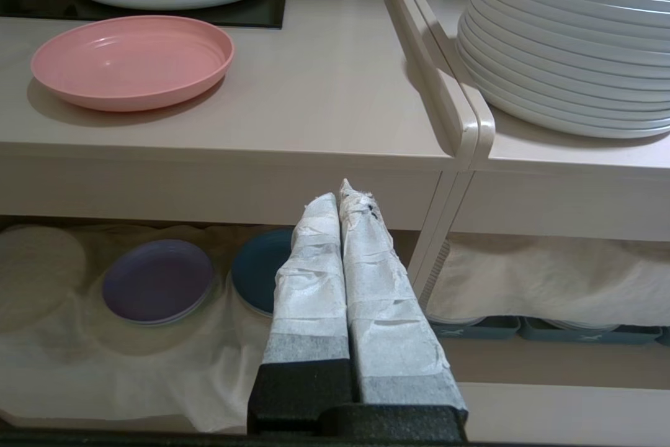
Q: Find the true width of the purple plate at [159, 278]. [inches] Answer in JSON.
A: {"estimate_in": 7.5}
Q: How far away does the purple plate at [159, 278] sit from the point where this was shot in inches? Answer in JSON.
A: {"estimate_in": 29.5}
